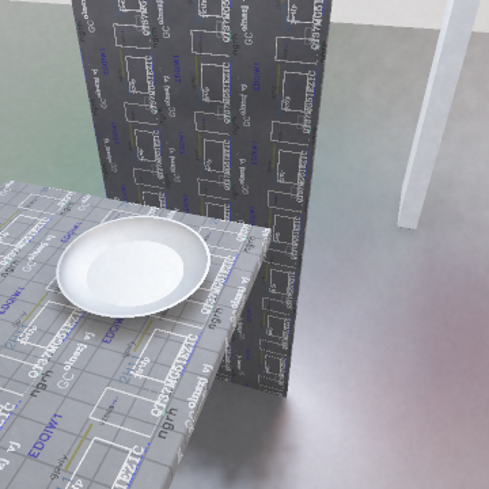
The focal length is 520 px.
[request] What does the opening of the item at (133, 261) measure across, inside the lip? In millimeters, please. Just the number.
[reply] 221
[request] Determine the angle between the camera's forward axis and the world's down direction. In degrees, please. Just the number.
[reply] 51
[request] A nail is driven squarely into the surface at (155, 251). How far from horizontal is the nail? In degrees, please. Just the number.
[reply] 90
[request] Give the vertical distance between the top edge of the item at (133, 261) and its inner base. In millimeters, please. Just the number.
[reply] 21
